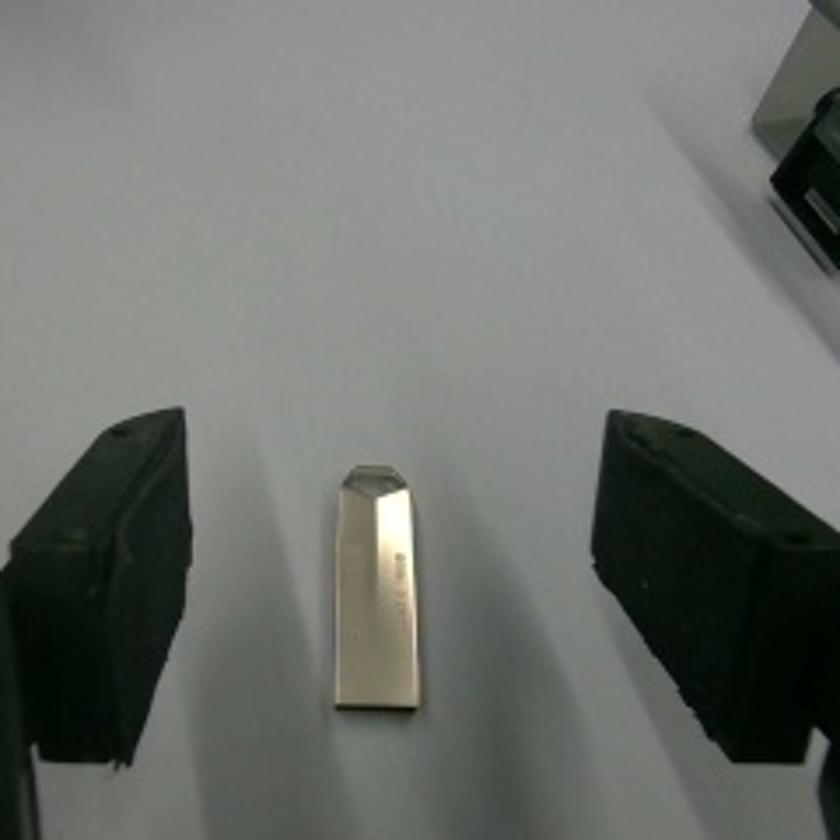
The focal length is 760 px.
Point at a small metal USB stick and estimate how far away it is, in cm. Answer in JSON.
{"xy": [379, 586], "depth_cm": 11.8}
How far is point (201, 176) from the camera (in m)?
0.170
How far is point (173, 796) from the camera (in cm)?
10.4
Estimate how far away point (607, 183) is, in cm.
17.3
